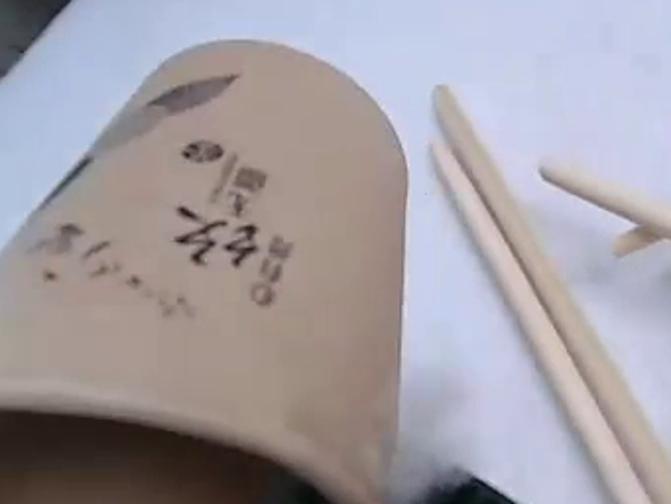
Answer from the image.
Depth to the spot at [569, 493], please.

about 16.7 cm

How much distance separates the camera from the spot at [506, 249]?

about 19.4 cm

Estimate the distance between the camera and the spot at [607, 319].

about 17.3 cm

From this vantage point, how far off is the spot at [124, 34]?

about 31.3 cm

Say the depth of the spot at [481, 152].

about 20.6 cm

Q: distance between the spot at [124, 34] and the spot at [481, 152]?

about 15.6 cm

